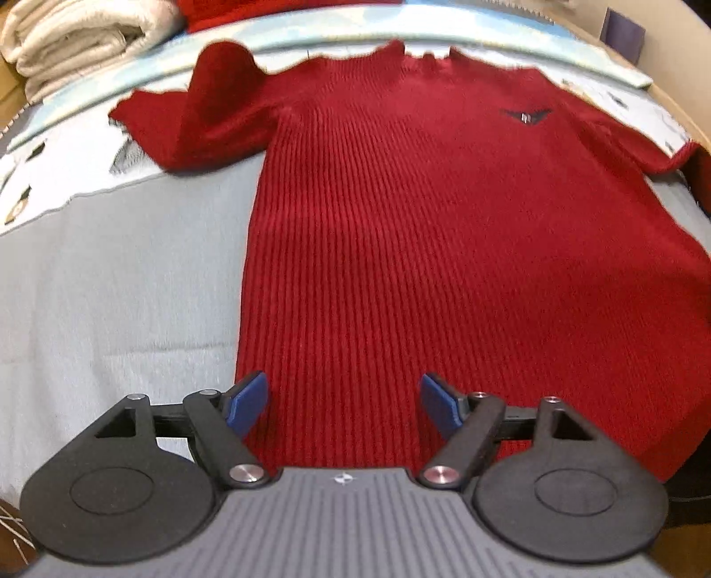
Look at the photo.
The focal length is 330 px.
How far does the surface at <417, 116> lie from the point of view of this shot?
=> about 31.9 centimeters
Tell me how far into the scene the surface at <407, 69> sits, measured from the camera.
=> about 37.9 centimeters
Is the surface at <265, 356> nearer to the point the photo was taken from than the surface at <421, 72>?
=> yes
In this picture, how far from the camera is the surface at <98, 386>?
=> about 18.6 centimeters
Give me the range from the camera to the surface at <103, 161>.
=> about 31.8 centimeters
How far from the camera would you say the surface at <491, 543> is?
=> about 3.9 centimeters
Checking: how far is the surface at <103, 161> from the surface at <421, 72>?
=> about 44.9 centimeters
